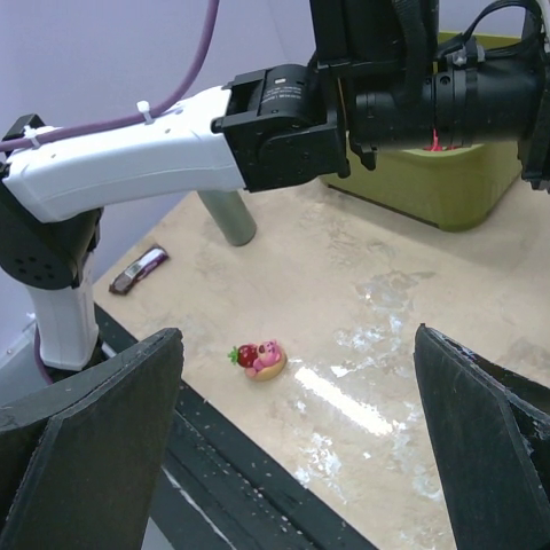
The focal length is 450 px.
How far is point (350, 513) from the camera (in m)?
0.498
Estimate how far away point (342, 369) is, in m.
0.607
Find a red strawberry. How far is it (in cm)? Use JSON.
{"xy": [241, 355], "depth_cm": 61.3}
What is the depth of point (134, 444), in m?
0.107
